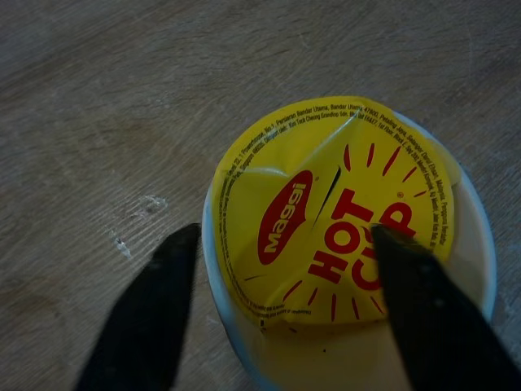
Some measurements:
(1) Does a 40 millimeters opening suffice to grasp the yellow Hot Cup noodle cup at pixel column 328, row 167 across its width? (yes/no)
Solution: no
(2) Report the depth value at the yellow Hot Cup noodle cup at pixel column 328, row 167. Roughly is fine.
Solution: I'd say 11 centimeters.
